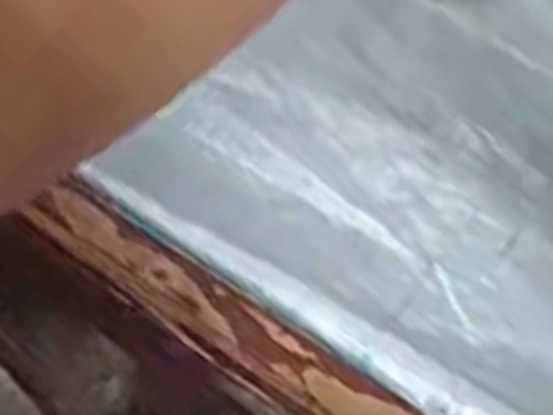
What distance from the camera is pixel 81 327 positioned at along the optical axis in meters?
0.80

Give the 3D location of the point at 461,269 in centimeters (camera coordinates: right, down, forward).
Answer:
(6.5, 2.2, 40.2)

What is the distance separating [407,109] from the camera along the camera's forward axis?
0.44m

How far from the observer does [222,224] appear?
1.353 feet

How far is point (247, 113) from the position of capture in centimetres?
43.4

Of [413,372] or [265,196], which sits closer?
[413,372]

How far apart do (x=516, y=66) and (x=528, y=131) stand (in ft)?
0.10

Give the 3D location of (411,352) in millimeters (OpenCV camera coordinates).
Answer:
(45, 48, 380)

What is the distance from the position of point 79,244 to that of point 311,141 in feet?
0.30

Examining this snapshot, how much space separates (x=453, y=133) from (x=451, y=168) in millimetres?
17

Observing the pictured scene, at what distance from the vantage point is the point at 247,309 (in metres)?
0.39

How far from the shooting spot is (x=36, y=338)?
2.634 feet

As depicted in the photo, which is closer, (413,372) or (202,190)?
(413,372)

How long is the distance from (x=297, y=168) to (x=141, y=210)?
2.28 inches

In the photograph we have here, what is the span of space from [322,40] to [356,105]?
31mm

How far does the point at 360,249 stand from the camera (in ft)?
1.33

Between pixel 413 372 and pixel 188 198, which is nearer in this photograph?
pixel 413 372

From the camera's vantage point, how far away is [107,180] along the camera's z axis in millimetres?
415

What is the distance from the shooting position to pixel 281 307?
387 mm

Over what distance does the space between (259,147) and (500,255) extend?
0.319 ft

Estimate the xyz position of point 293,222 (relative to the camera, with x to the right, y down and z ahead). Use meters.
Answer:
(0.006, 0.005, 0.412)
